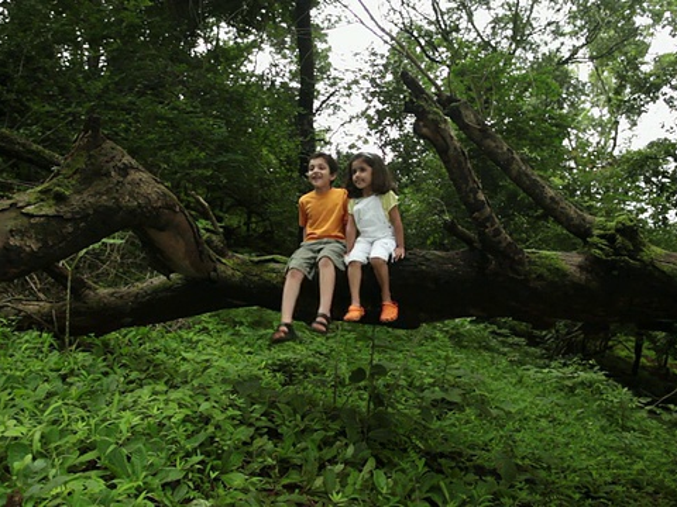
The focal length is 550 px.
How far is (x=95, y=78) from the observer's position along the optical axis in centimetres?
702

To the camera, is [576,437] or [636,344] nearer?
[576,437]

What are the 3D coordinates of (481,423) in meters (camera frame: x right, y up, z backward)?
(1.26, -1.49, -4.83)

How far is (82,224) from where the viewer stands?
121 inches

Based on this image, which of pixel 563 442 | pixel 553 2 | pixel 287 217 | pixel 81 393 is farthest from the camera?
pixel 553 2

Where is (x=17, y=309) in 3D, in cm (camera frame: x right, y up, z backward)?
(-261, -45, -439)

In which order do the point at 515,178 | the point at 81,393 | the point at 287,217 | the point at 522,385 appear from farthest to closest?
the point at 287,217
the point at 522,385
the point at 515,178
the point at 81,393

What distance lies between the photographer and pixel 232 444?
9.55 feet

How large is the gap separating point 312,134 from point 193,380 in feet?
29.2

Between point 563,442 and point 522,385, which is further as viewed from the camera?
point 522,385

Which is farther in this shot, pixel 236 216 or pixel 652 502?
pixel 236 216

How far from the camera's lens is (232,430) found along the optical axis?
9.96ft

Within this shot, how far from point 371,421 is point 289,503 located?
1136 mm

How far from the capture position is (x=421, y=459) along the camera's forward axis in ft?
11.4

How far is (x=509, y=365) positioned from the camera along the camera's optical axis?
7.60 metres

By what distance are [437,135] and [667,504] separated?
333cm

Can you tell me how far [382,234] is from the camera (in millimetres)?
3797

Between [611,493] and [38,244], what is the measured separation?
4253 mm

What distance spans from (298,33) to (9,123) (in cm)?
724

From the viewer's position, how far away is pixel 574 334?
323 inches

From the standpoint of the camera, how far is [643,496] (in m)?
4.25

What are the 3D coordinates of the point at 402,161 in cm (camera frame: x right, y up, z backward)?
(143, 207, -1226)

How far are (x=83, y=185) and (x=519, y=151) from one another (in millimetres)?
7442
